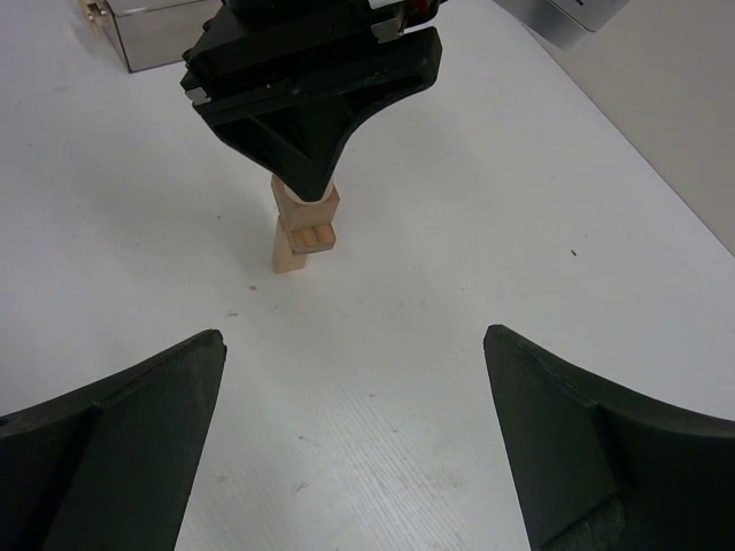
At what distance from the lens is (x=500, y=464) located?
36.6 cm

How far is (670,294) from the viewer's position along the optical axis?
48.2 cm

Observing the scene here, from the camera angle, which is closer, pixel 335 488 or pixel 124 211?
pixel 335 488

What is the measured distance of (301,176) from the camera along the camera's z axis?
231 mm

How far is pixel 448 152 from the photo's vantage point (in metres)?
0.482

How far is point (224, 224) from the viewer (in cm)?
38.7

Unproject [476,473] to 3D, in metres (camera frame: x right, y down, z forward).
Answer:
(0.084, 0.155, 0.359)

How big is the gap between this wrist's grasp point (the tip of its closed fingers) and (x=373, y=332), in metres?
0.235

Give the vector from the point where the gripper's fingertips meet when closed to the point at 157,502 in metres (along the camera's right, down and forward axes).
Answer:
(-0.043, 0.032, -0.046)

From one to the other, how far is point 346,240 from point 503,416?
0.296 m

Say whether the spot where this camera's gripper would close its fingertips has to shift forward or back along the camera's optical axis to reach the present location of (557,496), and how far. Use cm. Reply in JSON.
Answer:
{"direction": "back", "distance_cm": 5.6}

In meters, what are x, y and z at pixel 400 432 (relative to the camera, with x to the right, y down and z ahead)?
(0.024, 0.121, 0.356)

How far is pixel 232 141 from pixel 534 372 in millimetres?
161

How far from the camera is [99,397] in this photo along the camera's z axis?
89 millimetres

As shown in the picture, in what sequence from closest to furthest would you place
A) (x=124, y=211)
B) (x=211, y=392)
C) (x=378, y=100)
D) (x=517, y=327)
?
(x=211, y=392)
(x=378, y=100)
(x=124, y=211)
(x=517, y=327)

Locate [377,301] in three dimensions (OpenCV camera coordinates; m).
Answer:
(0.006, 0.020, 0.395)

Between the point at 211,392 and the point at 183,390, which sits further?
the point at 211,392

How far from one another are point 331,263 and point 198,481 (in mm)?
196

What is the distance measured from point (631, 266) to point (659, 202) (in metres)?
0.112

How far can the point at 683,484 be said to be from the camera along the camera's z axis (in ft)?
0.182

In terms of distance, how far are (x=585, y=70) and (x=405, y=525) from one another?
555 millimetres

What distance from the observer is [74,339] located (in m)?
0.325

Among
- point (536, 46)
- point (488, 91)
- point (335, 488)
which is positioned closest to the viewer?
point (335, 488)

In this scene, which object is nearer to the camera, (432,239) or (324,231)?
(324,231)

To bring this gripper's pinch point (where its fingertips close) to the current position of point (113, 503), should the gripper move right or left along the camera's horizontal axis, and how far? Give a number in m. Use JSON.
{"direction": "left", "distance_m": 0.044}

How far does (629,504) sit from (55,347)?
0.365 m

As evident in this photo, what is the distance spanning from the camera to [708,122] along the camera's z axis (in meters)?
0.483
